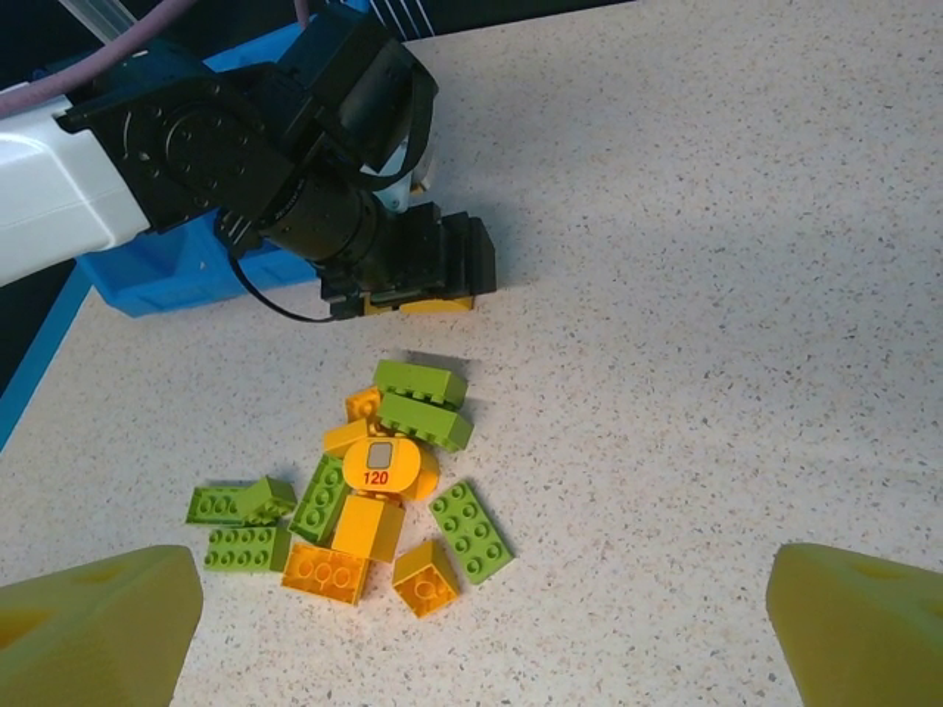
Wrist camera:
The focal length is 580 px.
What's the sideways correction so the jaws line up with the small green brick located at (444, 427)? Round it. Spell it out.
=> left by two centimetres
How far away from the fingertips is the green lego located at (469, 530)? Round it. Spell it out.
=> thirty centimetres
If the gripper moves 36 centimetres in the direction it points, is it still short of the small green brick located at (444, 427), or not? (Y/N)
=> N
